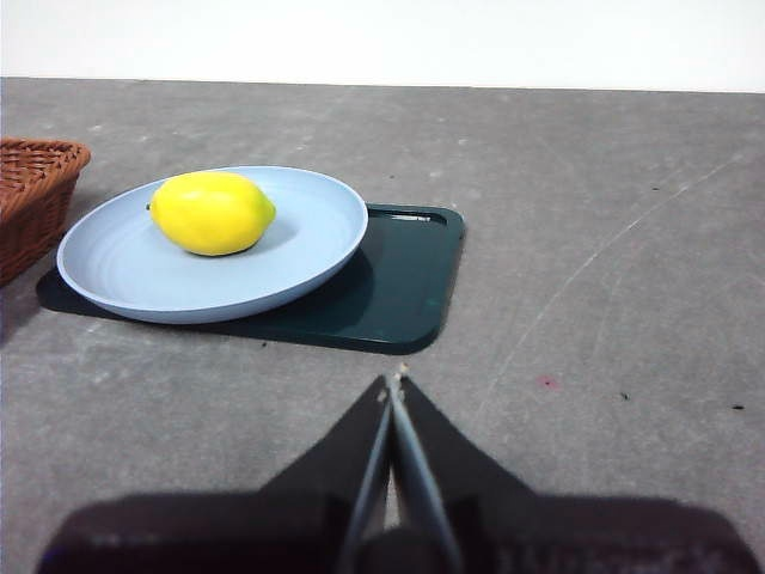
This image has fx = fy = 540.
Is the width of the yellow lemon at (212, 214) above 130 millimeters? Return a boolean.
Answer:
False
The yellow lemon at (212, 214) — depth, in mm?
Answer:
Depth: 342 millimeters.
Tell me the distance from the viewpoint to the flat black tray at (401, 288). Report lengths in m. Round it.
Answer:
About 0.34 meters.
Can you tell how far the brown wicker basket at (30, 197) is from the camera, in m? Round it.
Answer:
0.34 meters, roughly.
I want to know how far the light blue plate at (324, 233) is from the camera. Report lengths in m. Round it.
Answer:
0.39 meters from the camera.
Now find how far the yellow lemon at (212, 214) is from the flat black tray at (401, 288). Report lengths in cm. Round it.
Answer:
~13 centimeters
